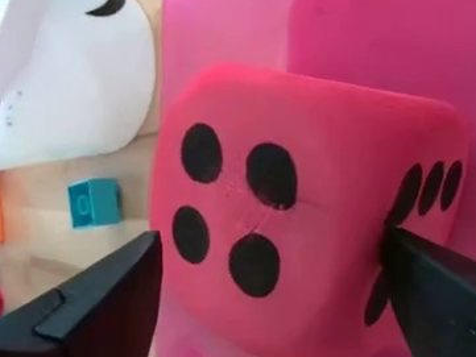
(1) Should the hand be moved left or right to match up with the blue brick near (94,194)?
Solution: Left.
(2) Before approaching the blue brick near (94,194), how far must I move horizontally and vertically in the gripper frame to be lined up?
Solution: The gripper should go 10.9 centimeters to the left and 5.3 centimeters down.
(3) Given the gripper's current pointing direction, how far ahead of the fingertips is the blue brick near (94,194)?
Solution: Roughly 16.9 centimeters ahead of the tips.
